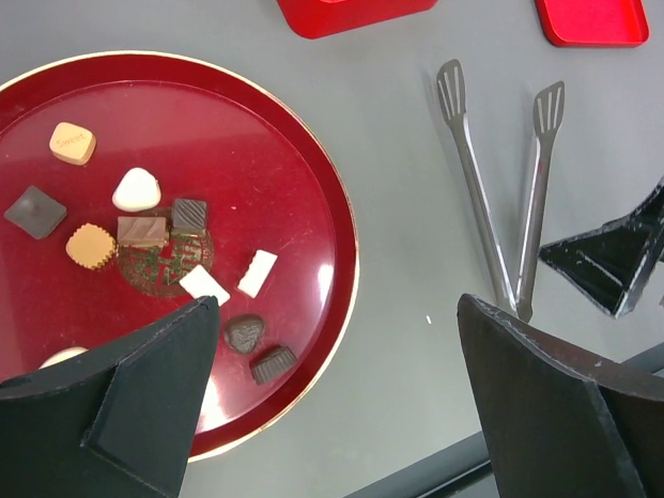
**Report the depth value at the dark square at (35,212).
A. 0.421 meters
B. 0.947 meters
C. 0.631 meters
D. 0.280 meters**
D

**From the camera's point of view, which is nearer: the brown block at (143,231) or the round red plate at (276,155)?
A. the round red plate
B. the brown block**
B

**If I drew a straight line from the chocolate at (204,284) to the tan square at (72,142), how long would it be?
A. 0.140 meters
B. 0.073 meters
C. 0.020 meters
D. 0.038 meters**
A

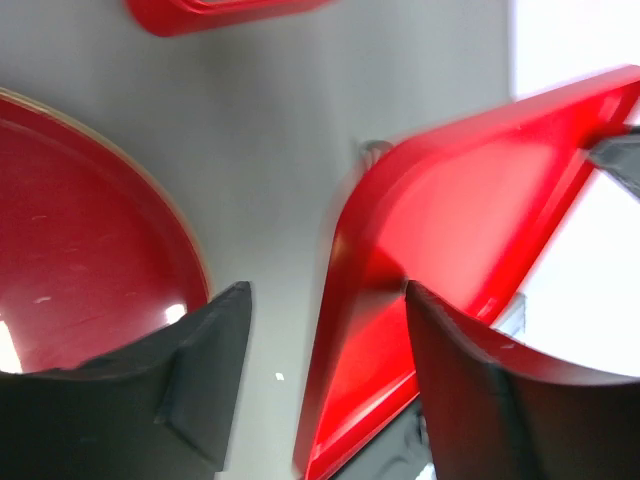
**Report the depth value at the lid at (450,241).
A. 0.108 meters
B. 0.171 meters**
B

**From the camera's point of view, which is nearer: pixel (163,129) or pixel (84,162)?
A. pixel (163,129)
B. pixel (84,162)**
B

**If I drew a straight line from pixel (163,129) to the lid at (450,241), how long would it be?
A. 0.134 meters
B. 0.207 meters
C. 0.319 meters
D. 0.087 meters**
B

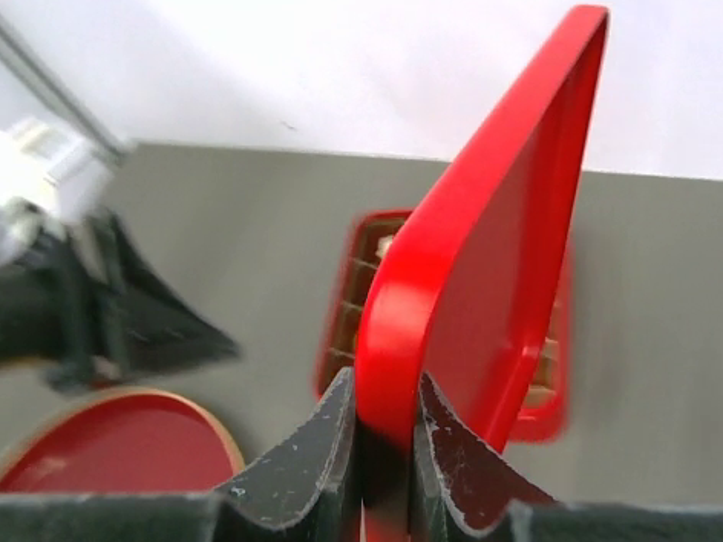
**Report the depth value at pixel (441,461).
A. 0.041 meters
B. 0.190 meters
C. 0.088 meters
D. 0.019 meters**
C

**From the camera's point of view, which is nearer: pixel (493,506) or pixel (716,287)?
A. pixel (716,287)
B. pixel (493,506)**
B

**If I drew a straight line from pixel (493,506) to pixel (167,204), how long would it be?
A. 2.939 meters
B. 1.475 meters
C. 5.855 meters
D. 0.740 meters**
D

